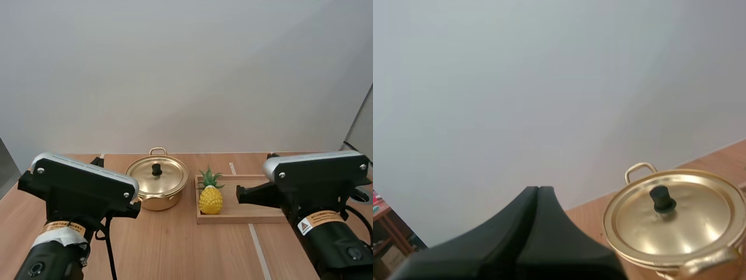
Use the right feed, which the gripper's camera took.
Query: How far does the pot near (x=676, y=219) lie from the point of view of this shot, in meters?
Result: 0.26 m
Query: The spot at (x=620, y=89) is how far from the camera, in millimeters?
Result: 432 mm
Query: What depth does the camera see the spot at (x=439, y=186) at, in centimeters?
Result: 52 cm
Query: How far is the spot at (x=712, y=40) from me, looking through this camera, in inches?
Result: 16 in
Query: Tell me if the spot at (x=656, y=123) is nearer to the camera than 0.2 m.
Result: No
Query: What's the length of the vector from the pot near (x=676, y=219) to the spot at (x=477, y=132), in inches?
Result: 15 in
